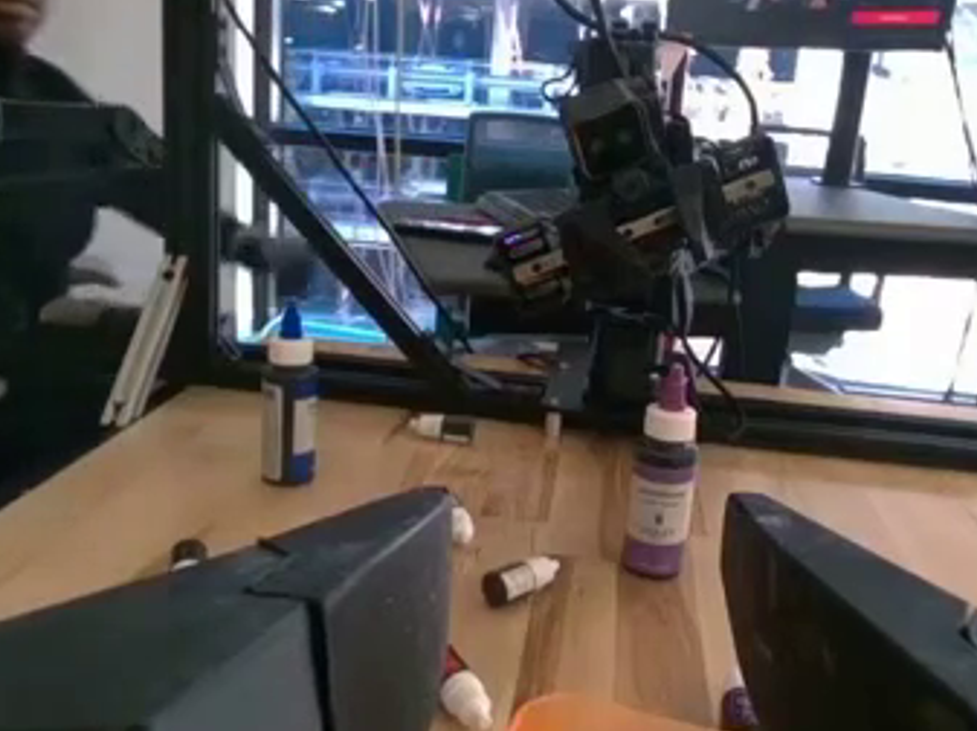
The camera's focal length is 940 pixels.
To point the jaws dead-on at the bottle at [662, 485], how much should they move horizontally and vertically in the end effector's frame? 7.1 cm to the right, 18.8 cm down
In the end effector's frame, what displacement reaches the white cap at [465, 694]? 3.1 cm to the left, 21.2 cm down, 22.5 cm forward
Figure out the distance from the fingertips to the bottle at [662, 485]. 41.9 cm
